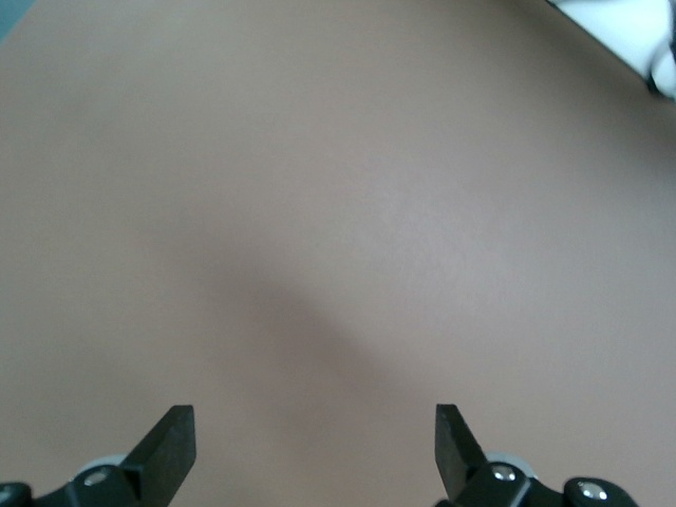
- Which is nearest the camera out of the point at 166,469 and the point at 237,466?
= point at 166,469
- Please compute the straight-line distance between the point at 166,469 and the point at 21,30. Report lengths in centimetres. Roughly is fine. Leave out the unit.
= 60
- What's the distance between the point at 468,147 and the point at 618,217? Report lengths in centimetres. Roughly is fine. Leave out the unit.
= 17
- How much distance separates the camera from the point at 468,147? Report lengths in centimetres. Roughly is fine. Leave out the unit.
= 44
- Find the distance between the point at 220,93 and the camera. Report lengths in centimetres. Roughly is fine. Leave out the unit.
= 47
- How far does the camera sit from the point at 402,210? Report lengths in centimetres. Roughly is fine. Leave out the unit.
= 45
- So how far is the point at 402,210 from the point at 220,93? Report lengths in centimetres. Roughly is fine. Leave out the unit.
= 25
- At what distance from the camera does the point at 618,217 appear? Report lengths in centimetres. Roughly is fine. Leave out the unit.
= 43
